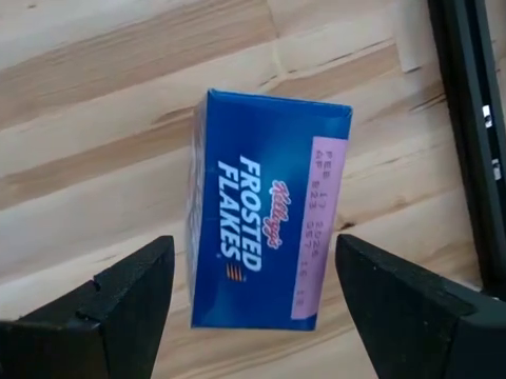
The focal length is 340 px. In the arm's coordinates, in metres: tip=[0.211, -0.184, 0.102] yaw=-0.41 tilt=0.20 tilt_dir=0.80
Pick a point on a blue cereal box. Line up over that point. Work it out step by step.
Blue cereal box: at (270, 140)
Going straight down, the gripper lands at: (260, 248)
Error right in the picture ≈ 0.000 m
Error up in the picture ≈ 0.035 m
Picture right, in the arm's axes = (cos(yaw), sin(yaw)) = (cos(-0.41), sin(-0.41)) = (0.917, -0.399)
Picture up, in the arm's axes = (-sin(yaw), cos(yaw)) = (0.399, 0.917)
Move = error right × picture right + error up × picture up = 0.000 × (0.917, -0.399) + 0.035 × (0.399, 0.917) = (0.014, 0.032) m
Target = tip + move = (0.211, -0.184) + (0.014, 0.032) = (0.225, -0.152) m
Length of the move = √(0.014² + 0.032²) = 0.035 m
Lined up before moving (within 0.02 m)? 0.035 ≥ 0.02, so no
